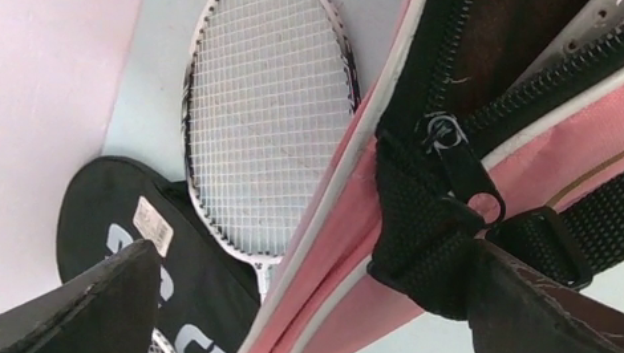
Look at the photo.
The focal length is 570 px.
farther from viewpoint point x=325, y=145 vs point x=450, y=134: Point x=325, y=145
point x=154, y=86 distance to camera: 57 centimeters
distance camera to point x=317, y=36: 42 centimeters
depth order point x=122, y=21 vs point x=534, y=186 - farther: Point x=122, y=21
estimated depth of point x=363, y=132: 13 centimeters
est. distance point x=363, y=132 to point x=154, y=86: 47 centimeters
